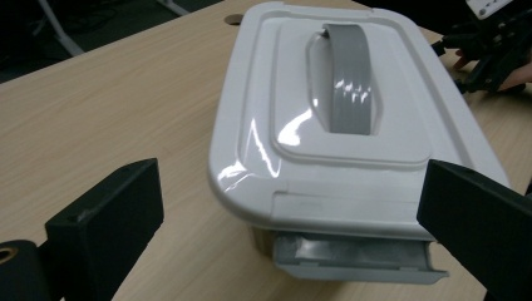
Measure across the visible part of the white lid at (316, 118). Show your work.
Physical size: about 16.7 cm
Opposite edges: (219, 111), (479, 131)
Apparent size = sqrt((479 - 219)^2 + (131 - 111)^2) = 261 px
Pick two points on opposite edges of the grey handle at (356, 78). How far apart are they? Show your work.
Physical size: about 2.5 cm
Opposite edges: (334, 80), (370, 78)
Apparent size = sqrt((370 - 334)^2 + (80 - 78)^2) = 36 px
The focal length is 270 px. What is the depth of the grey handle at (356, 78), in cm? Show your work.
Distance = focal length * physical size / apparent size = 270 * 2.5 / 36 = 18.8 cm
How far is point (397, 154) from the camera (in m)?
0.161
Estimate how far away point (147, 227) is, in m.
0.082
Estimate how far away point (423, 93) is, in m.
0.203
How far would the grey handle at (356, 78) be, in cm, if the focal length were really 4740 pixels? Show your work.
Distance = focal length * physical size / apparent size = 4740 * 2.5 / 36 = 329.2 cm
